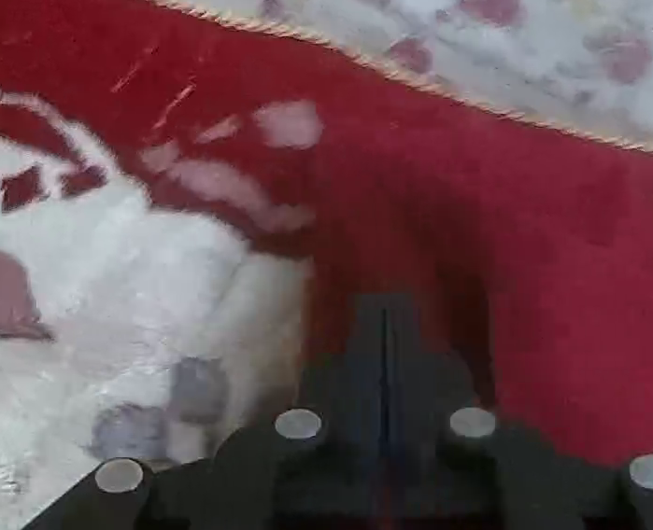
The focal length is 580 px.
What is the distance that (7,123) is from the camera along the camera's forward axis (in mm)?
235

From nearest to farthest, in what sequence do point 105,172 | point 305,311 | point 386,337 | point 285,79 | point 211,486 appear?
1. point 211,486
2. point 386,337
3. point 305,311
4. point 105,172
5. point 285,79

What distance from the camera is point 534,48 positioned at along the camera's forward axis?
26.1 centimetres

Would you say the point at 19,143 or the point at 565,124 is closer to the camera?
the point at 19,143

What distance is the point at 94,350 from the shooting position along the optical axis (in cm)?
16.9

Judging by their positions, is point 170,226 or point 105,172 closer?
point 170,226

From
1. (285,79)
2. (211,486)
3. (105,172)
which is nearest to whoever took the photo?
(211,486)

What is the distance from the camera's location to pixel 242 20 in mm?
287

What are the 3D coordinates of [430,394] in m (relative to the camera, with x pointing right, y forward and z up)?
(0.016, 0.088, -0.021)

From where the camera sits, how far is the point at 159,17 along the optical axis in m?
0.276

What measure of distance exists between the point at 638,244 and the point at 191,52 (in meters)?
0.230

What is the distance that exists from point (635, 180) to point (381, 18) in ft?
0.495

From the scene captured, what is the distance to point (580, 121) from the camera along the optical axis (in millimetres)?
280

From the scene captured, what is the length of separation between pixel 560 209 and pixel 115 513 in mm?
201

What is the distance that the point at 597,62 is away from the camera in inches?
10.14

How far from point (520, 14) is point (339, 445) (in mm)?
245

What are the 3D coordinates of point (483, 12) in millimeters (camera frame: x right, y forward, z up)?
(77, 256, 124)

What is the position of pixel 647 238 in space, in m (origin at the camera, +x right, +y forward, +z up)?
(0.134, 0.215, 0.007)

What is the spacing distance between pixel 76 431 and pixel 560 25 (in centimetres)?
27.1

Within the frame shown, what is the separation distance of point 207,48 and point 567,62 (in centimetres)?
18.6

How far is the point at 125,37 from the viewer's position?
0.265m

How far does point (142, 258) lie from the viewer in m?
0.191
